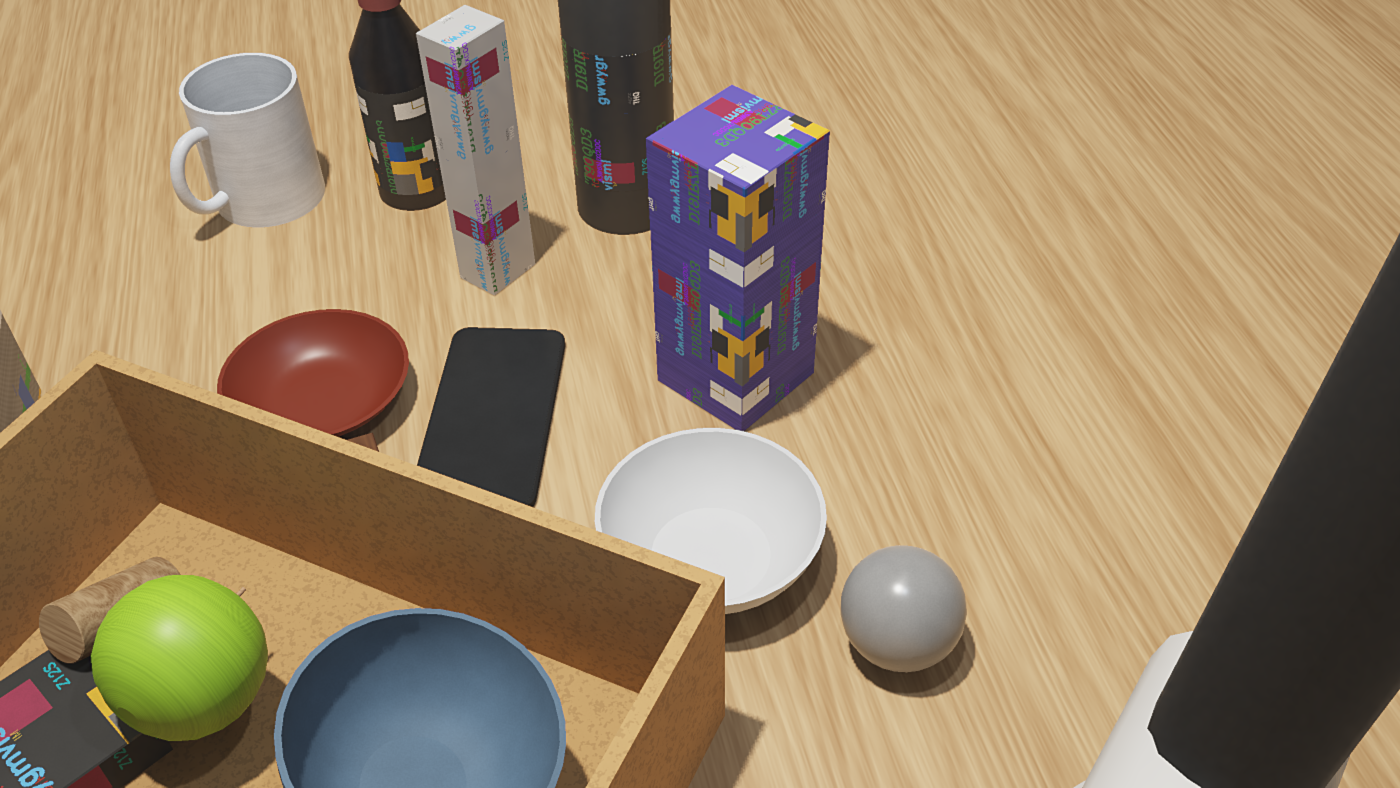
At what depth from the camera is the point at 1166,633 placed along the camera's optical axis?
2.417ft

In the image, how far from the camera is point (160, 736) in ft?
2.10

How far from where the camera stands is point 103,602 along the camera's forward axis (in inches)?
27.25

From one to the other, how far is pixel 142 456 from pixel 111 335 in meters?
0.18

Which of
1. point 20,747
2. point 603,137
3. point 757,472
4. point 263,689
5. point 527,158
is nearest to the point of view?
point 20,747

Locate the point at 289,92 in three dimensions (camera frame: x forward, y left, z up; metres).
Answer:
(0.957, 0.295, 0.217)

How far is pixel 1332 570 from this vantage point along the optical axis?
15.68 inches

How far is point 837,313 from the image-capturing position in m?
0.93

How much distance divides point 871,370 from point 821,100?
328mm

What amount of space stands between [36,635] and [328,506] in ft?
0.61

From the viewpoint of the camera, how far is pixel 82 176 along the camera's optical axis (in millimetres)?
1055

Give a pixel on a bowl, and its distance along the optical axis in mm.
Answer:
(319, 369), 889 mm

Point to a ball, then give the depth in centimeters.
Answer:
(903, 608), 67.8 centimeters

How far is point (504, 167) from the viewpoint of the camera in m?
0.89

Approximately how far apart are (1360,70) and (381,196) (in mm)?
830

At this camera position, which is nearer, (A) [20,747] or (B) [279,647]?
(A) [20,747]

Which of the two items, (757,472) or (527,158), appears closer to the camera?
(757,472)

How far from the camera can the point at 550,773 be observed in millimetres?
610

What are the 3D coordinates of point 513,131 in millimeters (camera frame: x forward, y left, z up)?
(885, 124, 174)
